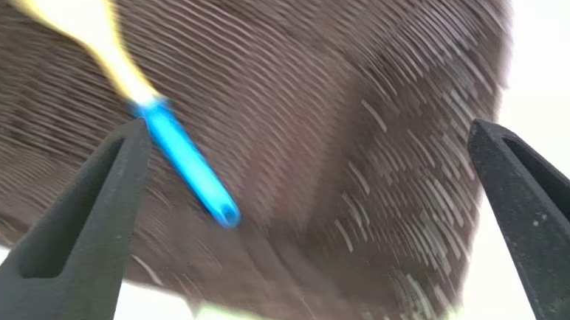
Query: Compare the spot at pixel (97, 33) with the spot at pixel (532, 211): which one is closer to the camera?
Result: The spot at pixel (532, 211).
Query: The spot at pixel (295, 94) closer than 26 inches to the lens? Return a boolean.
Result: True
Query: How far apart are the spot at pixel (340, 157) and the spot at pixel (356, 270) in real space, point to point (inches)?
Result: 3.2 inches.
